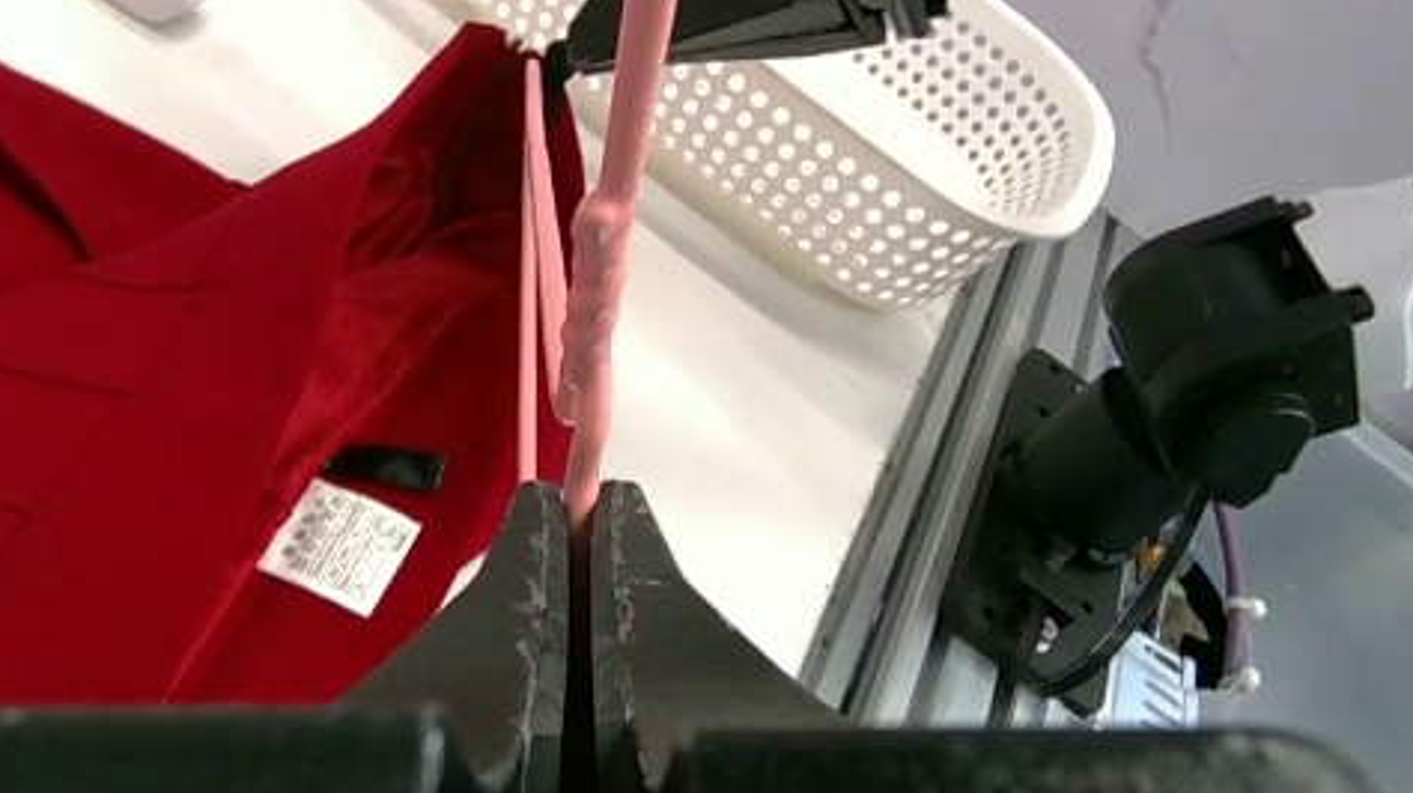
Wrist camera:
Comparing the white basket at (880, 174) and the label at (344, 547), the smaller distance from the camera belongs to the label.
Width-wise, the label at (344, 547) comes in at 3.1 centimetres.
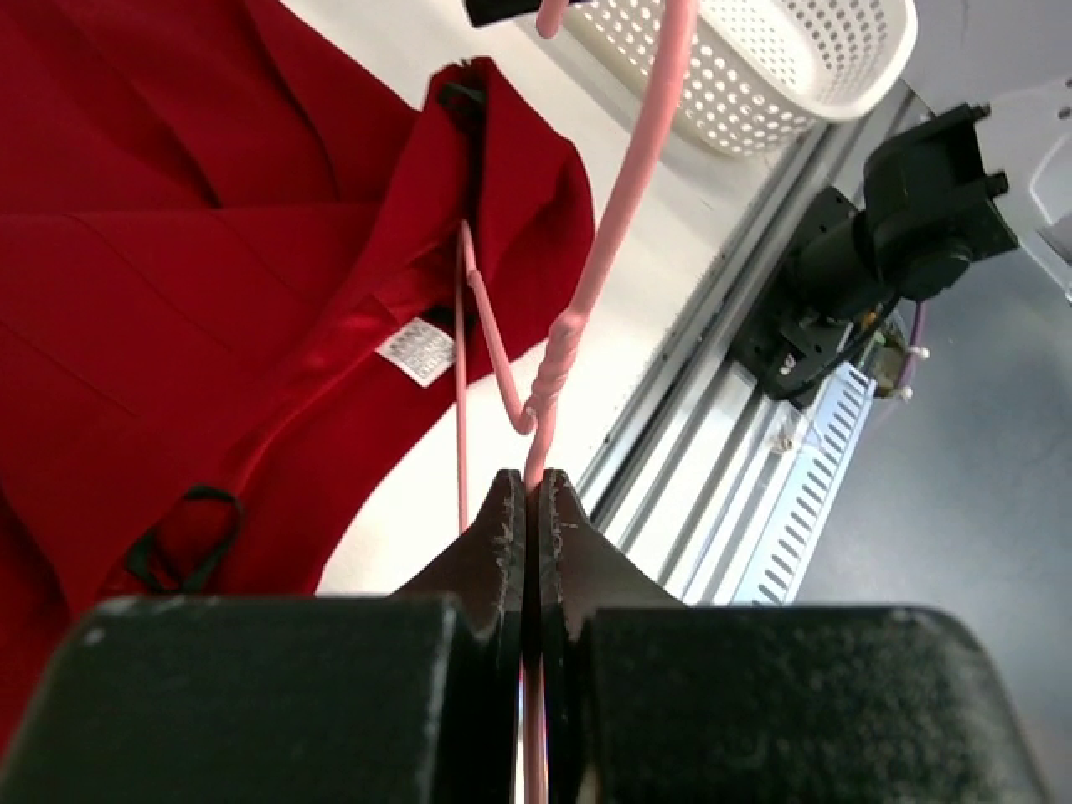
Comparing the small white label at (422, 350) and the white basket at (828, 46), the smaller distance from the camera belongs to the small white label.
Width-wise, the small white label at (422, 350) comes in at 2.9 centimetres.
